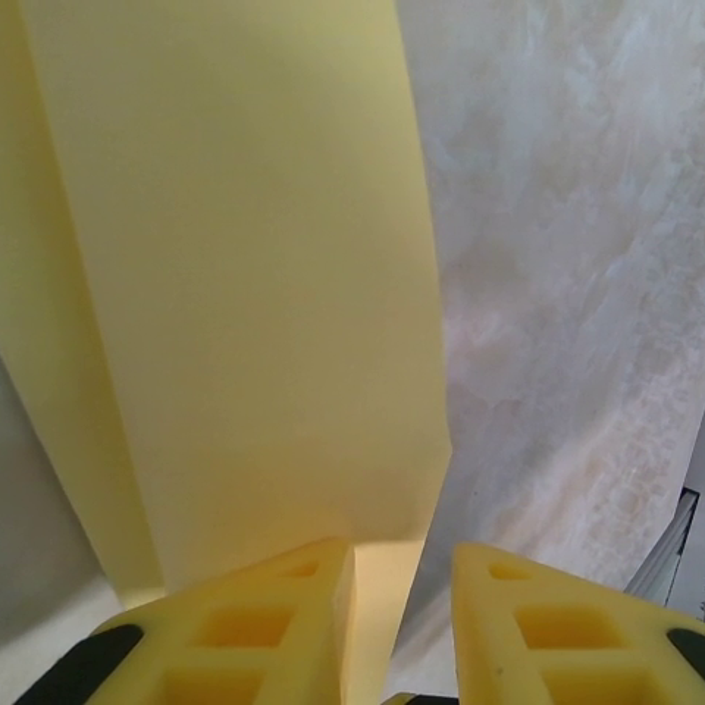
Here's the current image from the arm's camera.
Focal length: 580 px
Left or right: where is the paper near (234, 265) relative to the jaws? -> left
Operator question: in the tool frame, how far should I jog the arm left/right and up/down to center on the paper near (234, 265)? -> left by 27 mm, up by 45 mm
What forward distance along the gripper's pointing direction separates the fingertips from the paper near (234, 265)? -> approximately 17 mm
